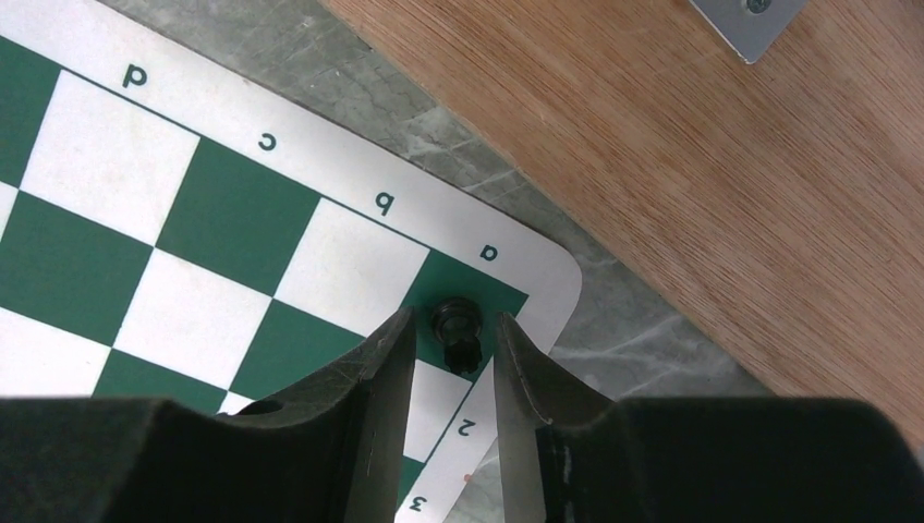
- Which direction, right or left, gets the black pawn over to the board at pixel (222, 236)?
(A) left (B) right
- (A) left
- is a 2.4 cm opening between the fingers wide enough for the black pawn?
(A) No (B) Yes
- (B) Yes
